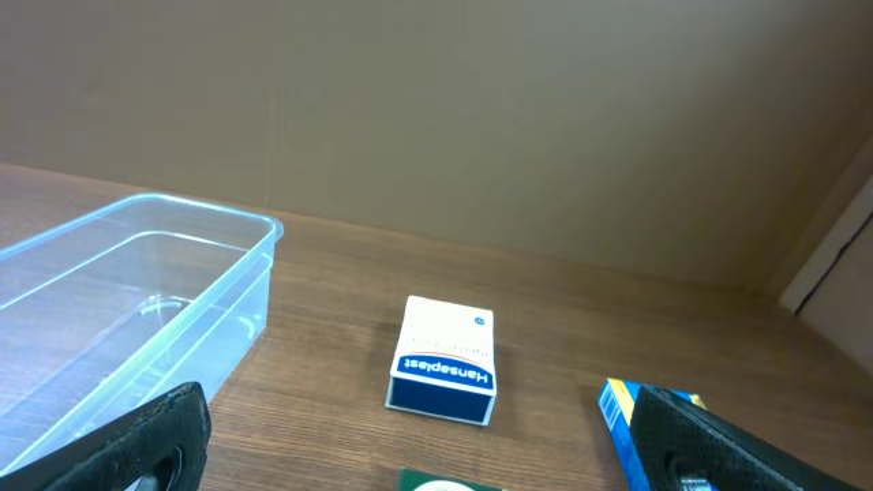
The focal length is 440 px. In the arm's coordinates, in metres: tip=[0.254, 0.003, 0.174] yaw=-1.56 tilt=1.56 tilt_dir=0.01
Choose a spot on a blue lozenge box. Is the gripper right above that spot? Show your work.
Blue lozenge box: pixel (444, 381)
Spot straight below the gripper: below the image
Offset right in the image ≈ 0.036 m
Offset up in the image ≈ 0.180 m
Image right, in the arm's axes = (cos(yaw), sin(yaw)) = (cos(-1.56), sin(-1.56)) = (0.011, -1.000)
Image up, in the arm's axes = (-sin(yaw), cos(yaw)) = (1.000, 0.011)
Move = offset right × image right + offset up × image up = 0.036 × (0.011, -1.000) + 0.180 × (1.000, 0.011) = (0.180, -0.034) m
Goal = tip + move = (0.254, 0.003) + (0.180, -0.034) = (0.434, -0.031) m
Length of the move = √(0.180² + (-0.034)²) = 0.183 m
Lined up (within 0.02 m)? 0.183 ≥ 0.02, so no
